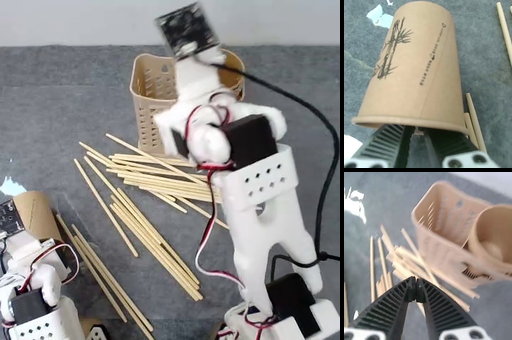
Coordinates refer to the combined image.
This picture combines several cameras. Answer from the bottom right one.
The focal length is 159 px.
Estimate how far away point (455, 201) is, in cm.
22.9
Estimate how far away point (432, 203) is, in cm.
23.1
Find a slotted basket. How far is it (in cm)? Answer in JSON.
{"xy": [436, 247], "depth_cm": 22.1}
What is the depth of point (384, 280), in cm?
32.7
